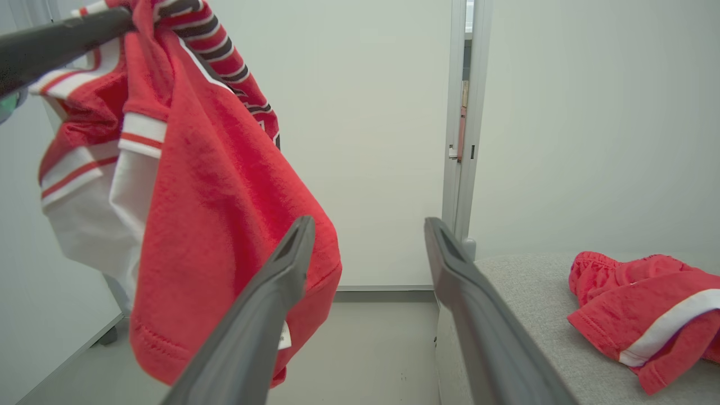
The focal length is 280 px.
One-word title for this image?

Laundry

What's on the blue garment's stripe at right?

The garment is red, with a plain white stripe.

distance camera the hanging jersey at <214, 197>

5.4 inches

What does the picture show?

Two gripper fingers point into a pale room, with red and white clothing hanging on the left and more red fabric lying on a grey surface on the right.

